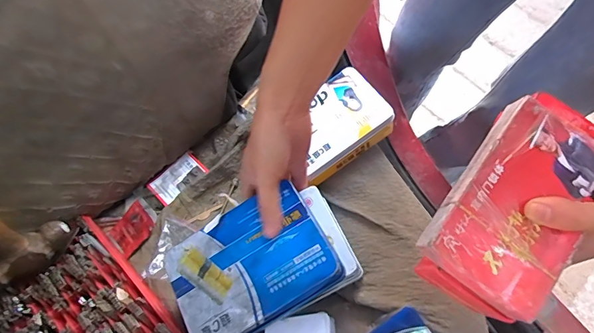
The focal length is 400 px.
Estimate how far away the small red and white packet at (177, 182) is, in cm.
52.7
